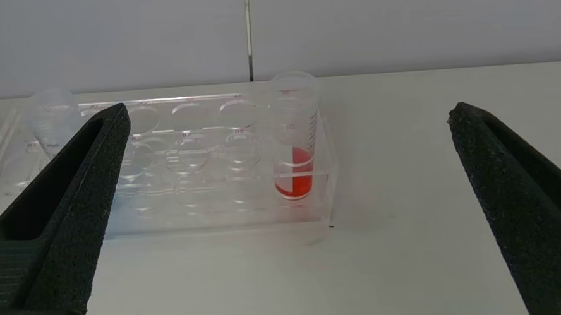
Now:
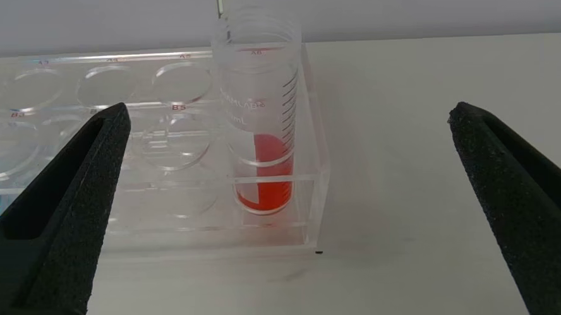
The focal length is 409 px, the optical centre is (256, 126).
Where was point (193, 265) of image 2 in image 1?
[248, 234]
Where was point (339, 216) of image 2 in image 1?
[347, 202]
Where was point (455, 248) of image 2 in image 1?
[426, 223]
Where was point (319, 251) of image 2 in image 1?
[331, 226]
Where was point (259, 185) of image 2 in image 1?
[293, 179]
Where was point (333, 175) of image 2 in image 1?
[342, 175]
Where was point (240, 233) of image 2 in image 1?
[279, 214]
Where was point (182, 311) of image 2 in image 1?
[243, 262]
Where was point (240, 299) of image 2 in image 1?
[281, 255]
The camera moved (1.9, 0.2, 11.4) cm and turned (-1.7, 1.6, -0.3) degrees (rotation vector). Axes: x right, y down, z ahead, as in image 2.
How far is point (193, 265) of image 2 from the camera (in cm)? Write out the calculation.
Same point in image 1: (248, 234)
Lens distortion: small
With the camera's turn undone = (248, 234) rotated by (1.7, -1.6, 0.3) degrees = (236, 221)
Disparity in y = 221 - 265 = -44 px
Pixels from centre = 221 - 126 = 95 px
Depth = (focal length * move down - pixels from centre * move ahead) / disparity = (409 * 0.2 - 95 * 11.4) / (-44) = (81.8 - 1083) / (-44) = -1001.2 / (-44) = 22.8 cm
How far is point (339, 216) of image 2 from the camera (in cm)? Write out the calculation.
Same point in image 1: (347, 202)
Lens distortion: small
With the camera's turn undone = (347, 202) rotated by (1.7, -1.6, 0.3) degrees = (334, 190)
Disparity in y = 190 - 216 = -26 px
Pixels from centre = 190 - 126 = 64 px
Depth = (focal length * move down - pixels from centre * move ahead) / disparity = (409 * 0.2 - 64 * 11.4) / (-26) = (81.8 - 729.6) / (-26) = -647.8 / (-26) = 24.9 cm
